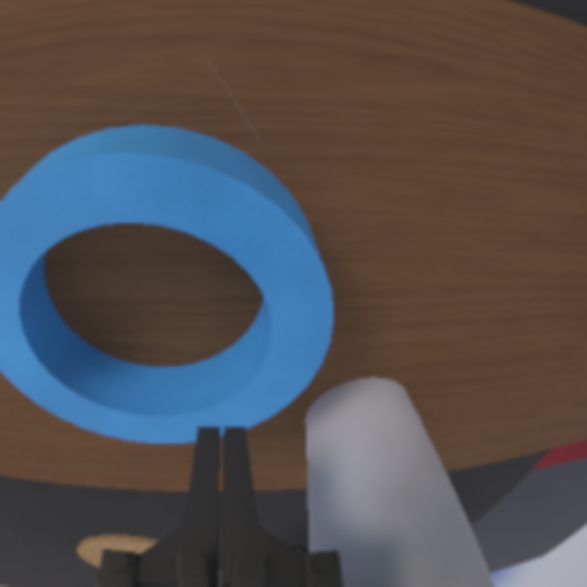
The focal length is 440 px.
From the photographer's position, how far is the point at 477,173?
13.2 cm

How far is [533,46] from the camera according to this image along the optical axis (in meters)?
0.11

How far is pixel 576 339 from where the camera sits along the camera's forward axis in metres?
0.19

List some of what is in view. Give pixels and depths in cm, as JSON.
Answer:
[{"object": "cup", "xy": [394, 525], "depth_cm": 12.4}]

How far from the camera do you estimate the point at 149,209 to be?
3.87 inches

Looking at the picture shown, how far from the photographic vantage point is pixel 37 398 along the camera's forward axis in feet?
0.44

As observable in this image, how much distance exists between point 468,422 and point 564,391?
2.55 inches

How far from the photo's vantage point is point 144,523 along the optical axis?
10.06 inches

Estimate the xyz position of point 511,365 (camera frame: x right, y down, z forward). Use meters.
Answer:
(0.106, 0.034, 0.195)

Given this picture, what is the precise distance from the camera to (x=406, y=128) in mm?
120

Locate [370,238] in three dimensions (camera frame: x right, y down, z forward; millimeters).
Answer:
(25, -18, 141)

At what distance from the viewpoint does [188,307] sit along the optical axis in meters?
0.15
